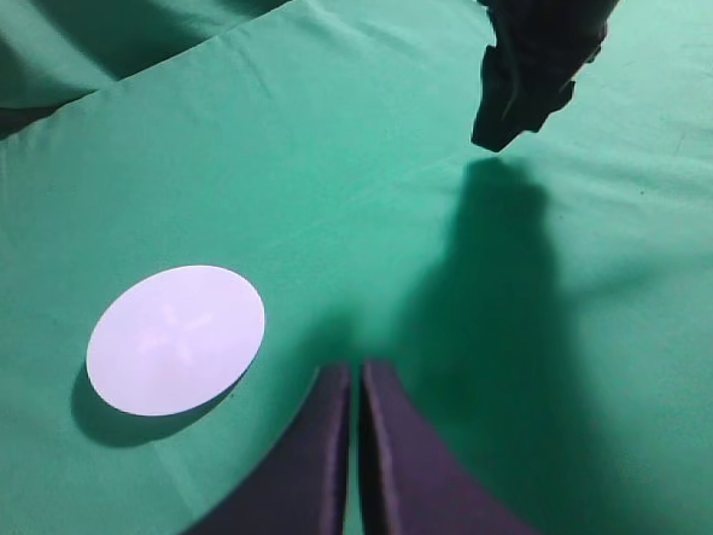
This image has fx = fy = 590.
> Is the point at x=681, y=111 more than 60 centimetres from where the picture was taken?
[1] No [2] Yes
1
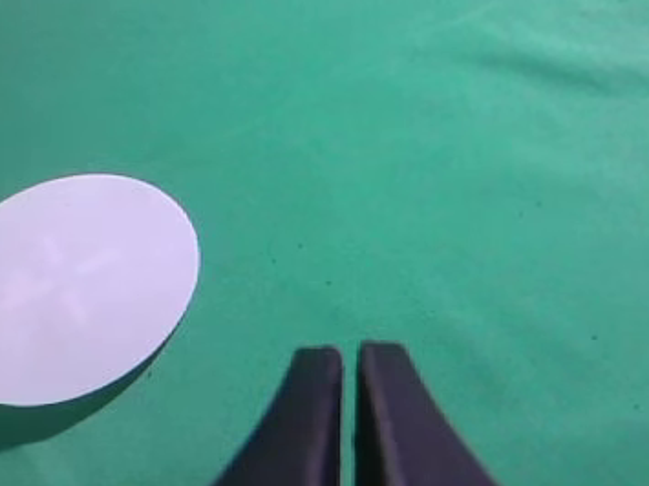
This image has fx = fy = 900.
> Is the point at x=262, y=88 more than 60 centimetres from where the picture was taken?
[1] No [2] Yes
1
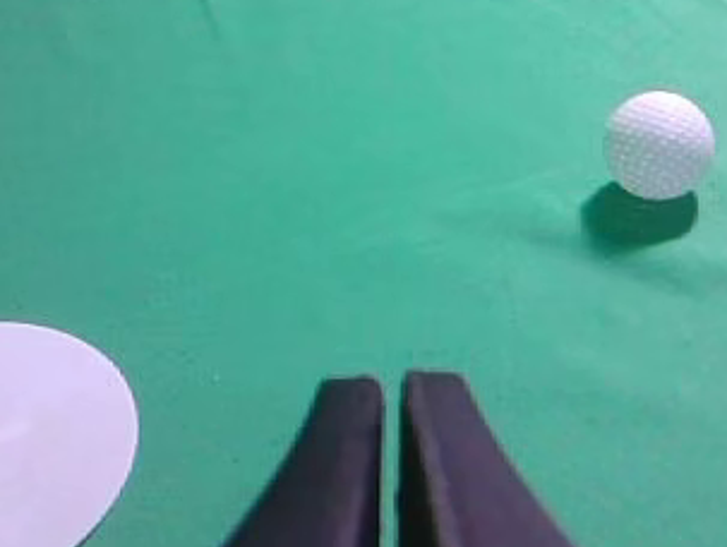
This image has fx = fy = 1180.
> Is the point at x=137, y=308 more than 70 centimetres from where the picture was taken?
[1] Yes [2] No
2
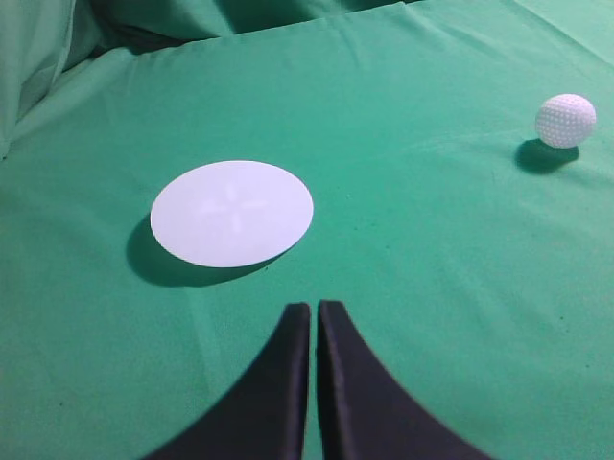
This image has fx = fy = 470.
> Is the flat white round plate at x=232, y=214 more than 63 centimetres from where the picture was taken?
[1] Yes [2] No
2
